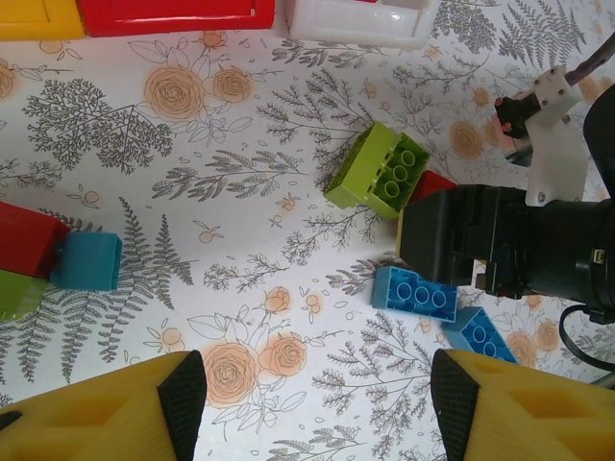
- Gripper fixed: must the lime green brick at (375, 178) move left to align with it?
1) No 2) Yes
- 2)
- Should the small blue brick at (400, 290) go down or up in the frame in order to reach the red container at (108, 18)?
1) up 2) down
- 1)
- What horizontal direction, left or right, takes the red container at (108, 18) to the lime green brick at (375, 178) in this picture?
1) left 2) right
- 2)
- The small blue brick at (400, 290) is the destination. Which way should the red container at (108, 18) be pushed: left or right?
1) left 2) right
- 2)
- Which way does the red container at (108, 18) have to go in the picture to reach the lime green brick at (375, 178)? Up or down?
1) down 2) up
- 1)
